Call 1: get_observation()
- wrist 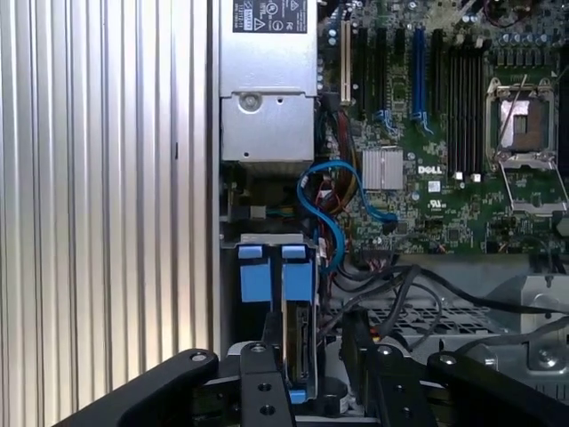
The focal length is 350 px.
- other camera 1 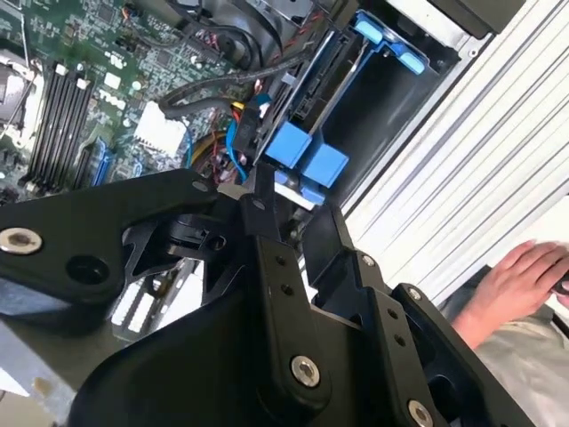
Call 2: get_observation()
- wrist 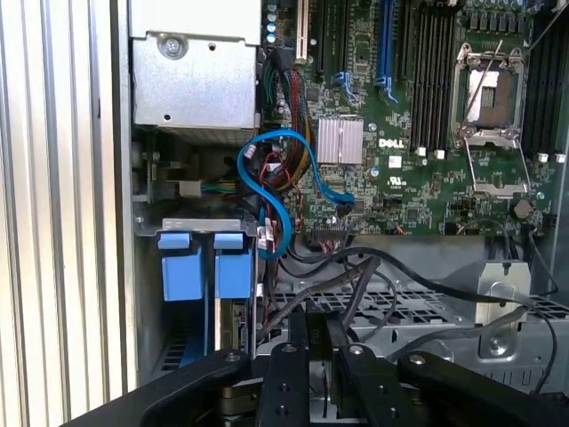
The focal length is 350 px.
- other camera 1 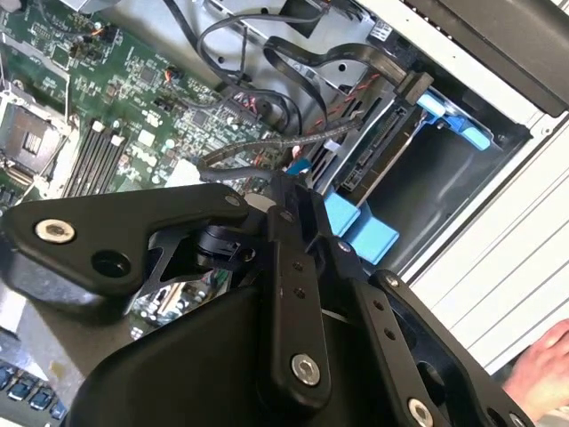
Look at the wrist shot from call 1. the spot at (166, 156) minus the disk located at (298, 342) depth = 13.8 centimeters
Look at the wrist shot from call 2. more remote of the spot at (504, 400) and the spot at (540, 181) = the spot at (540, 181)
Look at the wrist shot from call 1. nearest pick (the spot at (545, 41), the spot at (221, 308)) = the spot at (221, 308)
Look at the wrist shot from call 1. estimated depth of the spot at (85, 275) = 39.6 centimeters
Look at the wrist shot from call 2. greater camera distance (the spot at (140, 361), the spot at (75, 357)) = the spot at (75, 357)
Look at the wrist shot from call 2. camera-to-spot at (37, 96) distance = 31.6 centimeters
